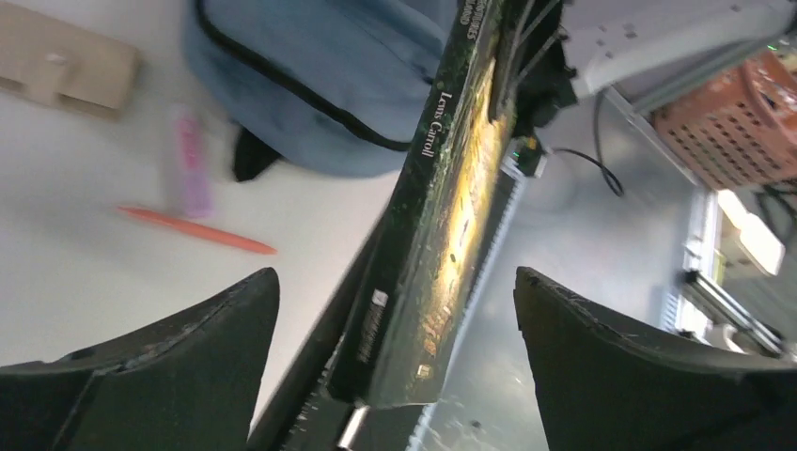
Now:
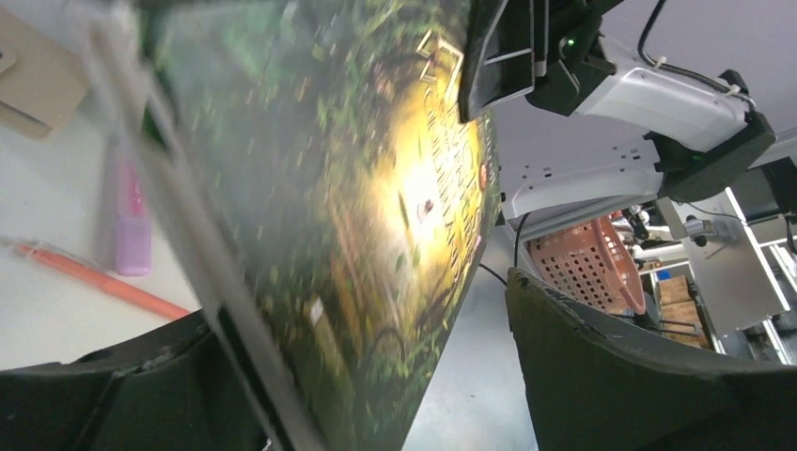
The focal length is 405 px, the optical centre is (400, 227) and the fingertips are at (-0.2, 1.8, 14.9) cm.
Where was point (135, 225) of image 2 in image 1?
[192, 177]
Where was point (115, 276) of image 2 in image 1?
[186, 219]
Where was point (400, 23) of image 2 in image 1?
out of view
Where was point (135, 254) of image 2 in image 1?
[197, 199]
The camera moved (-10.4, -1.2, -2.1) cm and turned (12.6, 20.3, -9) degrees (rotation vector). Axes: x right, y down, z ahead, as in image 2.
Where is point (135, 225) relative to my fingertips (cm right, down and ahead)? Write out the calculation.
Match in image 1: (192, 177)
Lens distortion: small
With the camera's turn undone = (192, 177) rotated by (-12.6, -20.3, 9) degrees = (-28, 211)
Disparity in x = -28 − 135 = -163 px
Pixels from centre = -28 − 400 = -428 px
Depth = (focal length × move right − pixels from centre × move ahead) / disparity = (405 × (-10.4) − (-428) × (-2.1)) / (-163) = (-4212 − 898.8) / (-163) = -5110.8 / (-163) = 31.4 cm
Right of the camera ≈ -20.8 cm
Down from the camera ≈ -0.1 cm
From the fingertips = (right, down, depth) − fingertips = (-20.8, -0.1, 31.4) − (-0.2, 1.8, 14.9) = (-20.6, -1.9, 16.5) cm
Would the fingertips close on that exact spot? no
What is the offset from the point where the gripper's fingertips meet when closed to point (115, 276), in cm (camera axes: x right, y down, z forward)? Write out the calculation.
Match in image 1: (186, 219)
Lens distortion: small
With the camera's turn undone = (186, 219) rotated by (-12.6, -20.3, 9) degrees = (-59, 263)
Disparity in x = -59 − 115 = -174 px
Pixels from centre = -59 − 400 = -459 px
Depth = (focal length × move right − pixels from centre × move ahead) / disparity = (405 × (-10.4) − (-459) × (-2.1)) / (-174) = (-4212 − 963.9) / (-174) = -5175.9 / (-174) = 29.7 cm
Right of the camera ≈ -21.2 cm
Down from the camera ≈ 3.7 cm
From the fingertips = (right, down, depth) − fingertips = (-21.2, 3.7, 29.7) − (-0.2, 1.8, 14.9) = (-21.0, 1.9, 14.8) cm
Would the fingertips close on that exact spot? no
